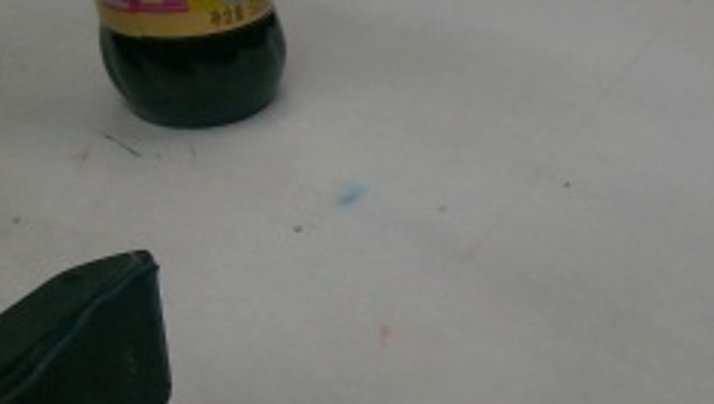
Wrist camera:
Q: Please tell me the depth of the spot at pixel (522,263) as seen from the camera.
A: That's 188 mm.
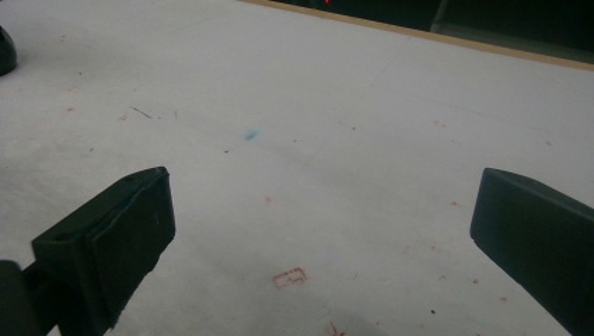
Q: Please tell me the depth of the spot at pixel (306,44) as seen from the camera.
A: That's 341 mm.
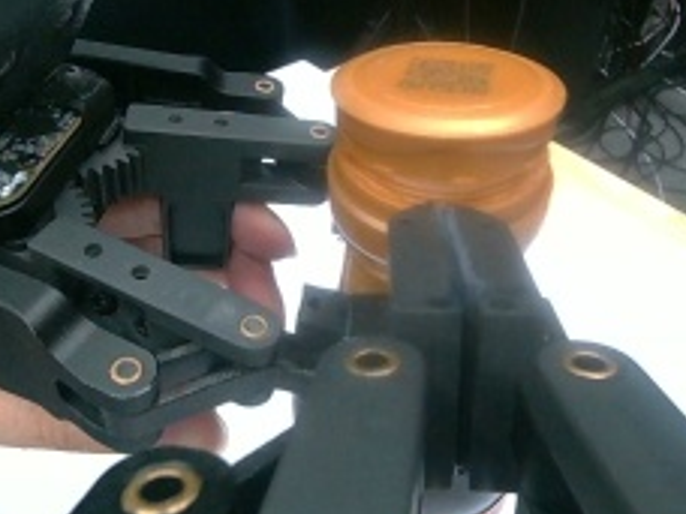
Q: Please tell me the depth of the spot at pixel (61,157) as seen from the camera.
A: That's 128 mm.
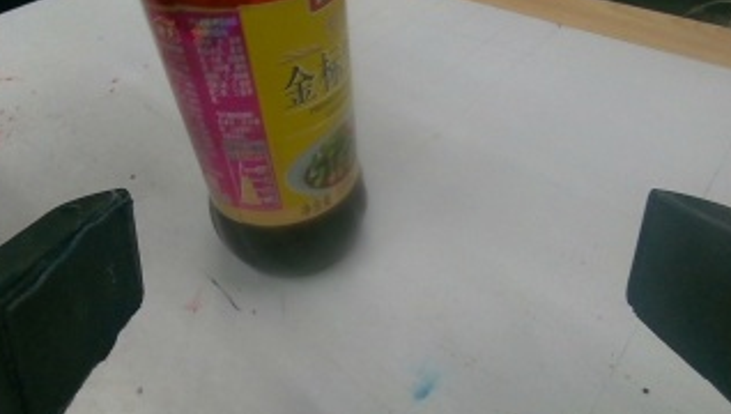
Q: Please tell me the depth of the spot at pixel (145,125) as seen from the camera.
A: That's 285 mm.
